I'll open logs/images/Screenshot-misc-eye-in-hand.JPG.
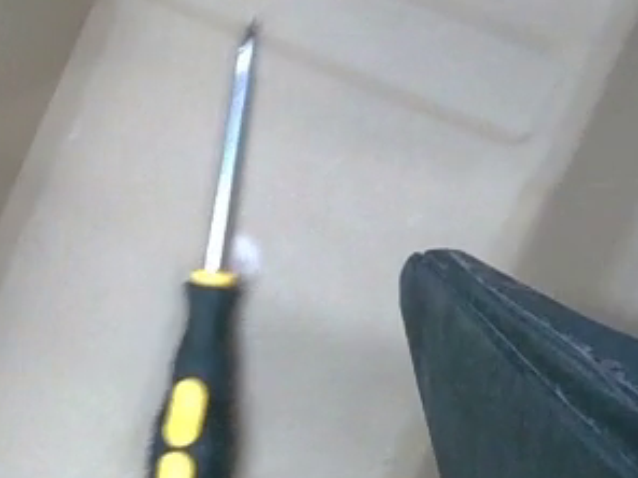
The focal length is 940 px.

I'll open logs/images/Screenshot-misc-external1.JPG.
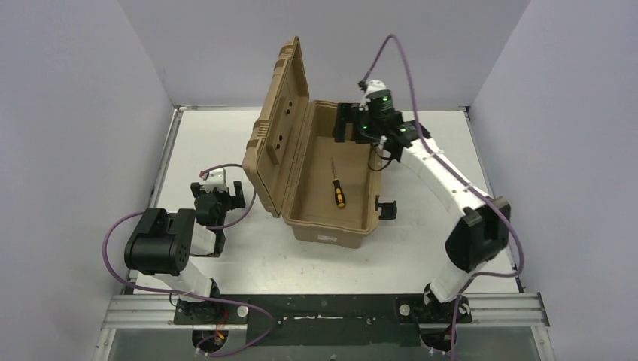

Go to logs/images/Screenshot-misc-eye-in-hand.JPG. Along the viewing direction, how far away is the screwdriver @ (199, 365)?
about 35.8 cm

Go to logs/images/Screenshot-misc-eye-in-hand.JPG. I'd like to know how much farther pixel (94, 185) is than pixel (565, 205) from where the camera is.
about 5.7 cm

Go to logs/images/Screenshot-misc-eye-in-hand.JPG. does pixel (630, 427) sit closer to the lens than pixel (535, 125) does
yes

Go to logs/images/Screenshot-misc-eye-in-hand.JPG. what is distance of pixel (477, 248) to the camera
about 36.4 cm

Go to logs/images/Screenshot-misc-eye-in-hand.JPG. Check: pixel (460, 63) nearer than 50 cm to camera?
yes

